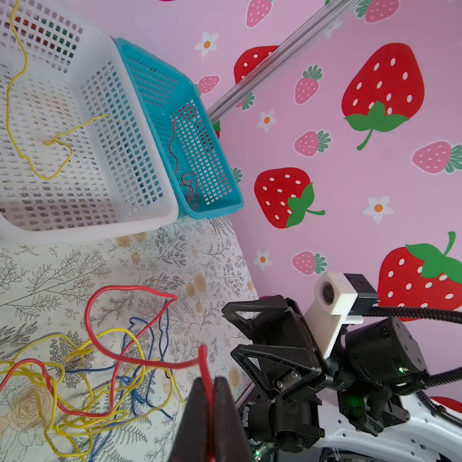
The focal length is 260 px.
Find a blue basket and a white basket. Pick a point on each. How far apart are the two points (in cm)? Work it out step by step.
Blue basket: pixel (171, 103), depth ≈ 68.6 cm
White basket: pixel (110, 196), depth ≈ 46.1 cm
Gap across the image ≈ 27.9 cm
Depth gap = 68.6 - 46.1 = 22.5 cm
Straight-line distance = √(gap across the image² + depth gap²) = √(27.9² + 22.5²) = 35.8 cm
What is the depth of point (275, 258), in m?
0.804
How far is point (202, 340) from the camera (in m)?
0.523
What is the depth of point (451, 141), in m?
0.561
